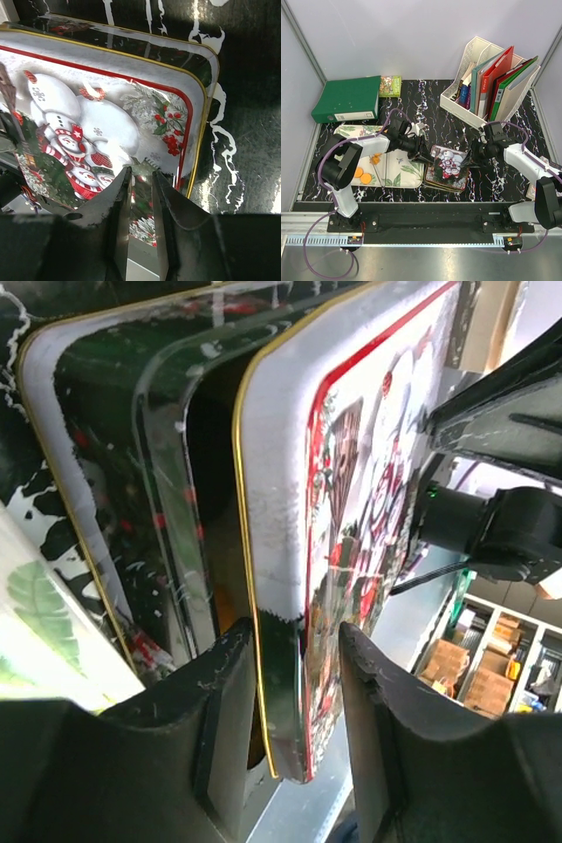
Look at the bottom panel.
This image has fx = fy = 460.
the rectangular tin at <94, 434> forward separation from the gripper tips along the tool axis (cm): 1.1
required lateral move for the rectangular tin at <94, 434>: left
